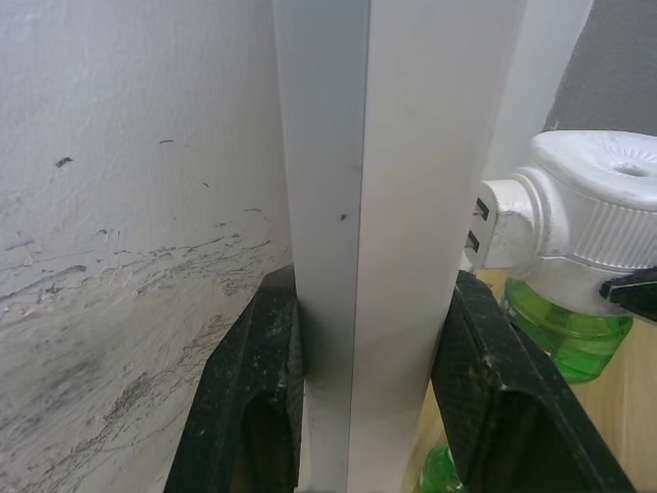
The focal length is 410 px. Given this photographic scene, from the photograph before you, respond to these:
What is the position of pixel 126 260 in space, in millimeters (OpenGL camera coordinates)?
(-44, -3, -90)

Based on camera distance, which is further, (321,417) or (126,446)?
(126,446)

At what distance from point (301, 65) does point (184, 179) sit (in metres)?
0.050

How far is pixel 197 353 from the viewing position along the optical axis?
0.405ft

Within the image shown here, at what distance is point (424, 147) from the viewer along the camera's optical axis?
5.5 centimetres

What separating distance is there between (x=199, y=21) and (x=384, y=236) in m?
0.058

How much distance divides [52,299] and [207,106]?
5.2cm

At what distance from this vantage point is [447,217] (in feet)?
0.198

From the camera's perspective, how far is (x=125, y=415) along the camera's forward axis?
11.3 centimetres

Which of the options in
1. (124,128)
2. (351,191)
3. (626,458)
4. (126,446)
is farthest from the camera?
(626,458)

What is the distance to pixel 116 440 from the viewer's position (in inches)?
4.54

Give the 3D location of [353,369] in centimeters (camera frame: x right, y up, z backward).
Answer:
(0.5, -2.3, -7.6)

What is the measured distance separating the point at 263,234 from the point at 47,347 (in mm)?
60

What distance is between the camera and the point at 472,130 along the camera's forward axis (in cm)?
5.5

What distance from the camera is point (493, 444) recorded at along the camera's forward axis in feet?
0.206

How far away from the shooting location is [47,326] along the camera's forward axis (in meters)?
0.085

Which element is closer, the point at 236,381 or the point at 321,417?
the point at 236,381
